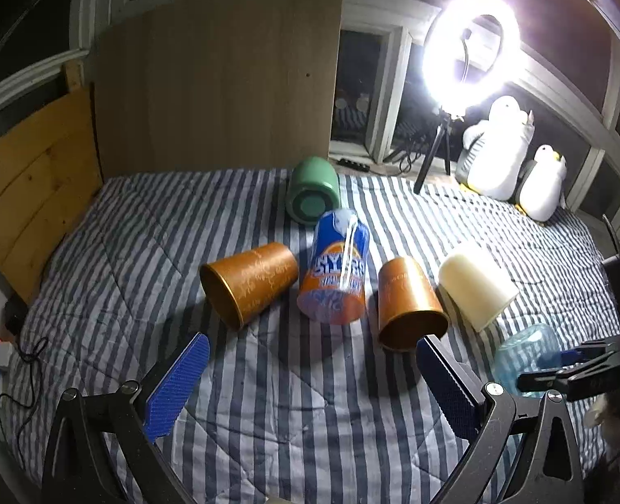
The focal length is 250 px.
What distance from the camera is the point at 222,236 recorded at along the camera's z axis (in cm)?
34.2

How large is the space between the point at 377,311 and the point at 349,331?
0.141 feet

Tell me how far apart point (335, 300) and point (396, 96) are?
0.477m

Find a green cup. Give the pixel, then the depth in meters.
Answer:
(314, 191), 0.335 meters

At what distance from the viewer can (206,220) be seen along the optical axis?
1.191 ft

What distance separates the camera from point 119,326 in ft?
0.743

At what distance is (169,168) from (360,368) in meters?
0.518

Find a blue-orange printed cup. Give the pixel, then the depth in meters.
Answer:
[336,267], 0.237 meters

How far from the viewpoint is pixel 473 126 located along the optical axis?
1.542ft

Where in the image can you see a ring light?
(471, 50)

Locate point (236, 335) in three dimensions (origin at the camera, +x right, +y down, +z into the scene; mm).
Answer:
(-76, 85, 242)

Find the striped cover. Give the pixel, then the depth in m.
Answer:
(271, 390), 0.207 m

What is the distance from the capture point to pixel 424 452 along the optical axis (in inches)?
6.40

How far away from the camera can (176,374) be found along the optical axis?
77 mm

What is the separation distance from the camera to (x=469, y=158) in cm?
50.8

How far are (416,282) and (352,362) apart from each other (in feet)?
0.335

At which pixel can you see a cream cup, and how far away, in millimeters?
(477, 285), 239 millimeters

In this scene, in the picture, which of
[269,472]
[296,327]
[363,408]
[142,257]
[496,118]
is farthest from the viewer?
[496,118]

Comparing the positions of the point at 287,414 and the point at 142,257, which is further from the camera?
the point at 142,257

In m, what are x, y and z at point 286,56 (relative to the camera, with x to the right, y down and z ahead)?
(-0.043, -0.352, 0.352)

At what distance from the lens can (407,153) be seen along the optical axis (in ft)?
1.829

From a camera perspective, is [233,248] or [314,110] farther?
[314,110]
